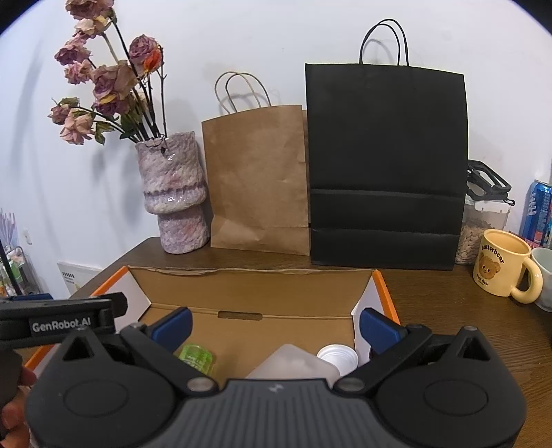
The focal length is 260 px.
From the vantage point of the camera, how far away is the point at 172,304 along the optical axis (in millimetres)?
343

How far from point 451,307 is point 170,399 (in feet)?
1.21

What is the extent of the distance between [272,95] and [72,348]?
506 millimetres

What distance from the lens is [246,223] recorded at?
49.1 centimetres

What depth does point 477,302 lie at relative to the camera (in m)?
0.29

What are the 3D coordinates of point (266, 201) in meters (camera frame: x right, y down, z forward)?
(-0.020, -0.085, 0.458)

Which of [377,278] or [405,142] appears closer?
[377,278]

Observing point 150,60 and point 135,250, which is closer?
point 150,60

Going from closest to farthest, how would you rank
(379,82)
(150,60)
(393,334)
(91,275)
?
1. (393,334)
2. (150,60)
3. (379,82)
4. (91,275)

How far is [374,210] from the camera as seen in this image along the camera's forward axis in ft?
1.24

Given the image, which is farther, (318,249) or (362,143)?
(318,249)

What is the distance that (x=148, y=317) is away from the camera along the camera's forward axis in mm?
325

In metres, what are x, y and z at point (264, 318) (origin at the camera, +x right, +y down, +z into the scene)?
(-0.017, 0.088, 0.319)

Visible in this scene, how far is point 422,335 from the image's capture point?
78 millimetres

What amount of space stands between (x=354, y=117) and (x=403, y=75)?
109mm

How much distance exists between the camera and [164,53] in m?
0.43

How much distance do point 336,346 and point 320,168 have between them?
258mm

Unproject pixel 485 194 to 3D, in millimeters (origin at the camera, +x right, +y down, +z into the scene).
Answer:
(345, -90, 312)

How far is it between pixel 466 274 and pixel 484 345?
15.26 inches

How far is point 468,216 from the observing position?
13.38 inches

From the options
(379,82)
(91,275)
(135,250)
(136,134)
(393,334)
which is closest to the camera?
(393,334)

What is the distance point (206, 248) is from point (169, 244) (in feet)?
0.26

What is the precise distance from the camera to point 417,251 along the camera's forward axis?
14.96 inches
